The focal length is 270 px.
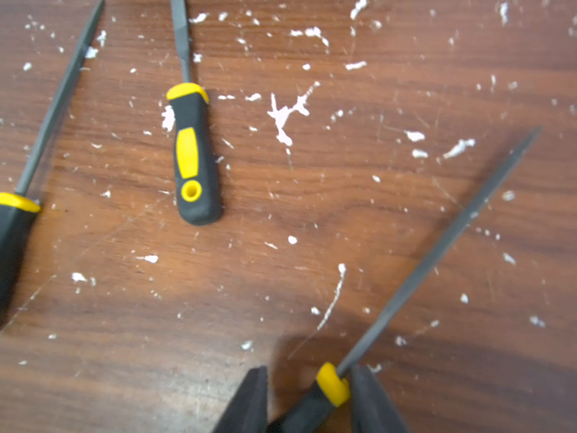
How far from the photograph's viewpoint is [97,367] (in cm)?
11.6

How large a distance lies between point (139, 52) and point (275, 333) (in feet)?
0.53

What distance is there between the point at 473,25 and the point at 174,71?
15.2 cm

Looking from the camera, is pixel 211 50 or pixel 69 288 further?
pixel 211 50

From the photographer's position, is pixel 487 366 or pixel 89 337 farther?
pixel 89 337

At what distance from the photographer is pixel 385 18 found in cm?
14.2

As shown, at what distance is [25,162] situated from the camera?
15.1 cm

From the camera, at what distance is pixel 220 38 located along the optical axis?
154 mm

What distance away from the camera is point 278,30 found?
0.492 ft

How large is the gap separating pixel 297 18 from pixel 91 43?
0.12m

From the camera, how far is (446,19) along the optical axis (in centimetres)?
13.8

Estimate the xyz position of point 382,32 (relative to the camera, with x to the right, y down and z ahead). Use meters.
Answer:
(0.047, -0.085, 0.141)

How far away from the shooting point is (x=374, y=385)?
0.266 ft

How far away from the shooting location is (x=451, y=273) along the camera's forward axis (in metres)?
0.11

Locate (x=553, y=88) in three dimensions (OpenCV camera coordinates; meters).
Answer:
(0.116, -0.052, 0.121)

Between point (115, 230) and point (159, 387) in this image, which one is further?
point (115, 230)

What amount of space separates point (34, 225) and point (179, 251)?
8.1 cm

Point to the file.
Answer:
[436,254]
